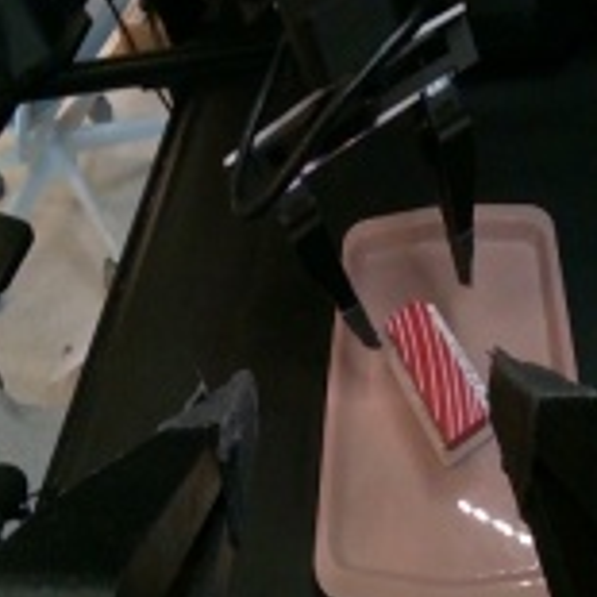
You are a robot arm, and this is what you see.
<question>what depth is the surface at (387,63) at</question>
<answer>About 30.6 cm.</answer>
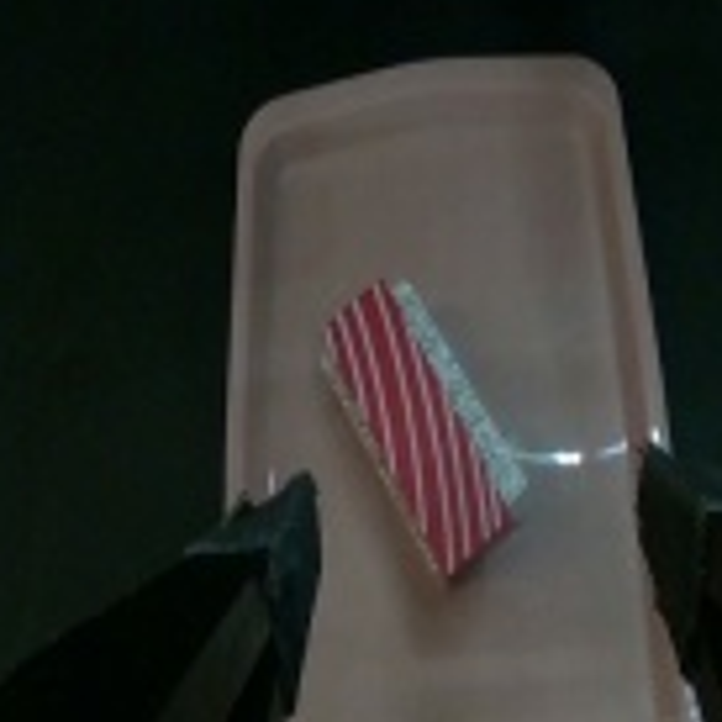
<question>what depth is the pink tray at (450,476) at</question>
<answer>About 24.5 cm.</answer>
